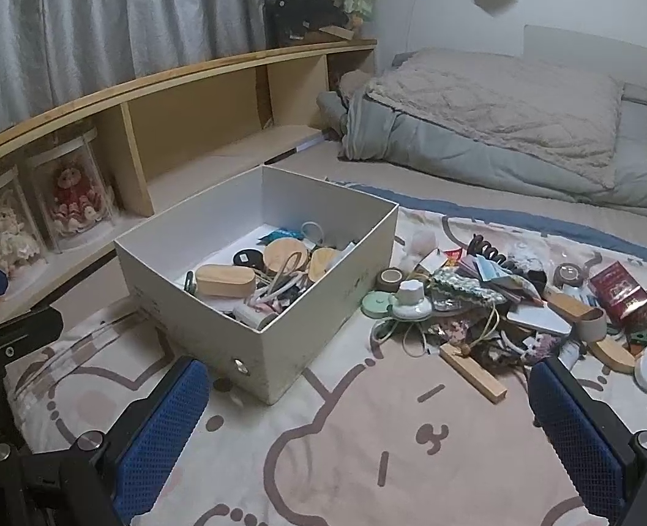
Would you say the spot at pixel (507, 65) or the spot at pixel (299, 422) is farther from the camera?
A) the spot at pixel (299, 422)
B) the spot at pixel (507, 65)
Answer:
B
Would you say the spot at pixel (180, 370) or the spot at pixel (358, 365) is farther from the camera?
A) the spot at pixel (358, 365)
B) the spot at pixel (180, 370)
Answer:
A
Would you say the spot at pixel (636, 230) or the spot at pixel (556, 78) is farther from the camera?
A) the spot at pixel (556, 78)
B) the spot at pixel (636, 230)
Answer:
A
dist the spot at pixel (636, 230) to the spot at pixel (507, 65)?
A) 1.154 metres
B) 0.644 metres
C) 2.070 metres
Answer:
B
